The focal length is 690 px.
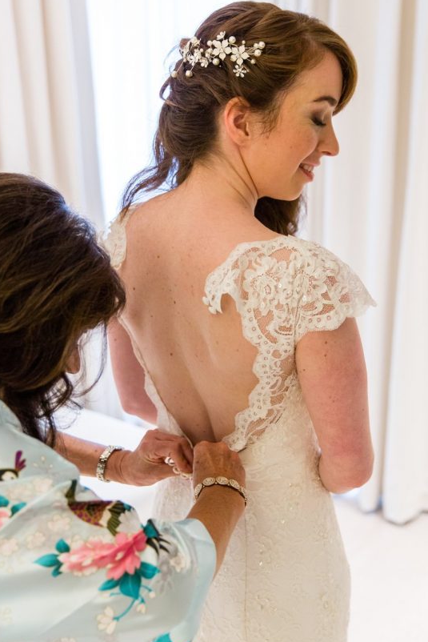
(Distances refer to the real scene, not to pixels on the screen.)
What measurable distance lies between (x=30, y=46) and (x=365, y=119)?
57.1 inches

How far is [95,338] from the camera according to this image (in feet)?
3.84

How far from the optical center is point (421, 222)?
8.57 feet

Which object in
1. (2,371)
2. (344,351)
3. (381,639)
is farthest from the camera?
(381,639)

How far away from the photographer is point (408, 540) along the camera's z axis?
9.15ft

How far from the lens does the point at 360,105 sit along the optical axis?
265 cm

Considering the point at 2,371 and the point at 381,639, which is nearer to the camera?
the point at 2,371

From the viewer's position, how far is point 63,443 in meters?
1.28

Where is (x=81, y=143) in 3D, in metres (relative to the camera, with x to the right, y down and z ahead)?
(-0.64, -0.86, 3.30)

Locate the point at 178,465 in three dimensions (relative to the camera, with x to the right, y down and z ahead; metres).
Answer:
(-0.06, 0.26, 1.24)

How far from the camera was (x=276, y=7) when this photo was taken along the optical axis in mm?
1139

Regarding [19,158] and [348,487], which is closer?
[348,487]

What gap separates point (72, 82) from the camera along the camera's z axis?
306cm

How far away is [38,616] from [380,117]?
2.27 metres

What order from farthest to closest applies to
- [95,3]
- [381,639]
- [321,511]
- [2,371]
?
[95,3] → [381,639] → [321,511] → [2,371]

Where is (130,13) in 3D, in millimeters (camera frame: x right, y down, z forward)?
(-386, -1426, 3166)

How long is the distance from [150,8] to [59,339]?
2709 millimetres

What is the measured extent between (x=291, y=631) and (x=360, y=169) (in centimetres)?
193

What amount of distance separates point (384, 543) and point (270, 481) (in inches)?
70.3

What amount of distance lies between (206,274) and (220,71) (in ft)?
1.09

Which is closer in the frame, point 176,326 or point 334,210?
point 176,326

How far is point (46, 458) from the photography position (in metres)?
0.79

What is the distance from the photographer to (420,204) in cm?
259
